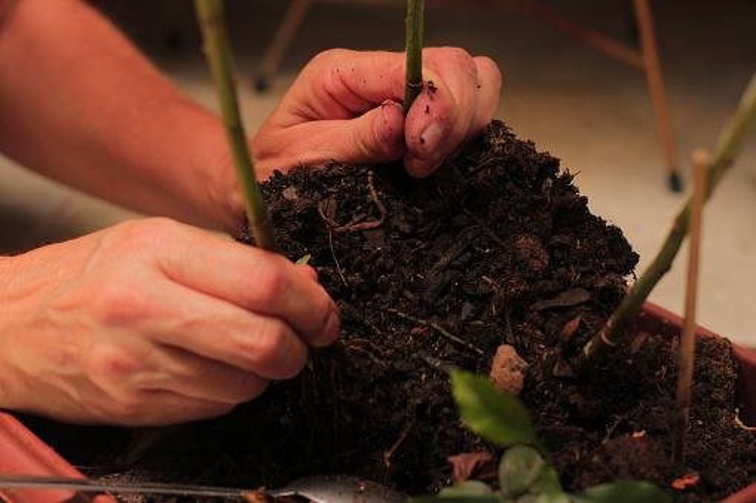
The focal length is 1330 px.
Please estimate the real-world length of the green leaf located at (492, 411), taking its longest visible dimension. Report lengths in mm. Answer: approximately 50 mm
